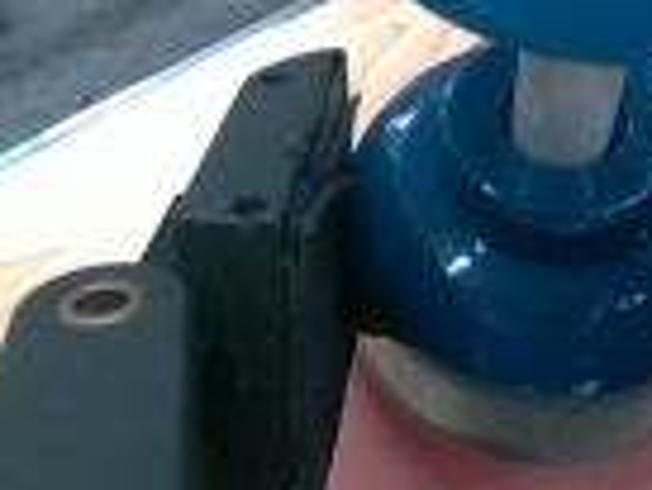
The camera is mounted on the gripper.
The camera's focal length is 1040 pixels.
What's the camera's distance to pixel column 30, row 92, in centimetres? 136 cm or so.
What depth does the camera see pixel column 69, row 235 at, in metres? Pixel column 69, row 235 sits about 0.38 m away.
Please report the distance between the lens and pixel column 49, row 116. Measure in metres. I'd estimate 1.34 m.
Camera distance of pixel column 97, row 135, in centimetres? 40 cm from the camera.
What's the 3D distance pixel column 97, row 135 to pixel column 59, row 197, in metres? 0.03 m
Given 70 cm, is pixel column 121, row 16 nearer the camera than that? No.
